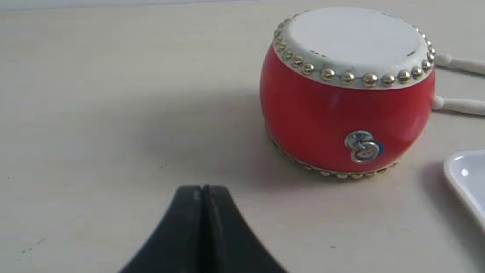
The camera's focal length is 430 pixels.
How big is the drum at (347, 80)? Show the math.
Physical span ~ 14.1 cm
Edges: (347, 7), (347, 177)
Span in pixels = 177 - 7 = 170 px
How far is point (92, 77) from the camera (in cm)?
48.0
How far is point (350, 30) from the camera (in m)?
0.338
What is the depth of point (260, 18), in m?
0.595
